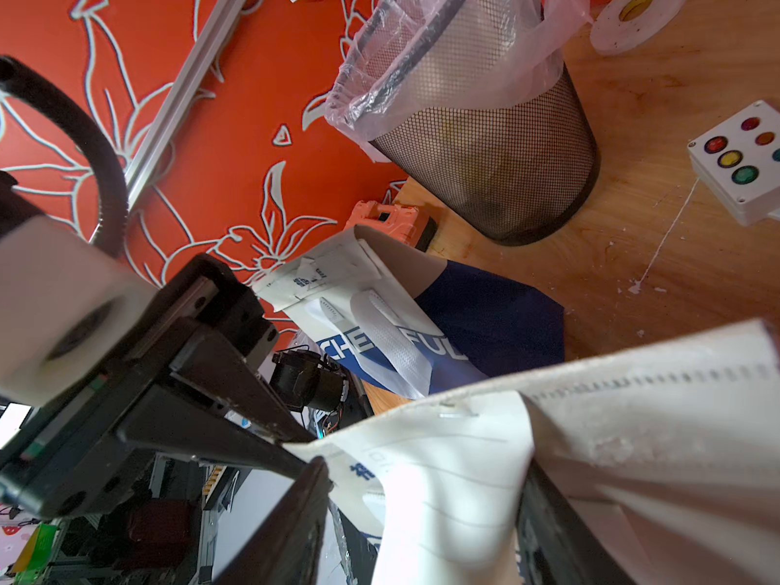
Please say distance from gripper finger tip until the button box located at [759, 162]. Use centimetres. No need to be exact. approximately 35 centimetres
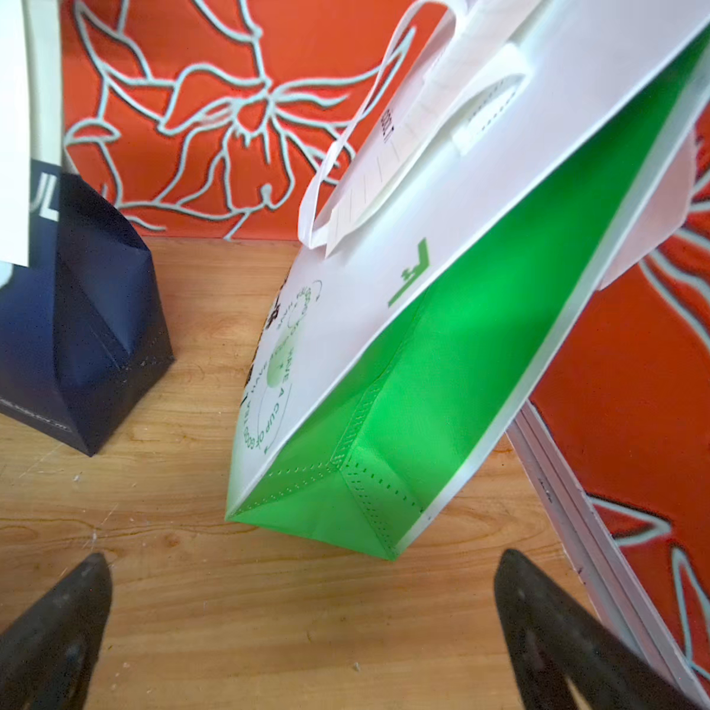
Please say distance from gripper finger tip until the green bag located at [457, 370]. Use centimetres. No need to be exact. approximately 10 centimetres
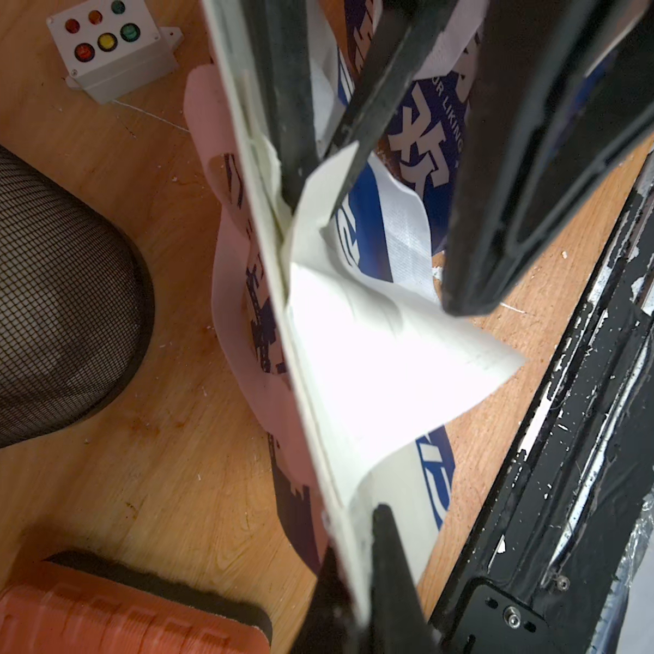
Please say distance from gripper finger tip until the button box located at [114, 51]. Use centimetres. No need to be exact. approximately 40 centimetres
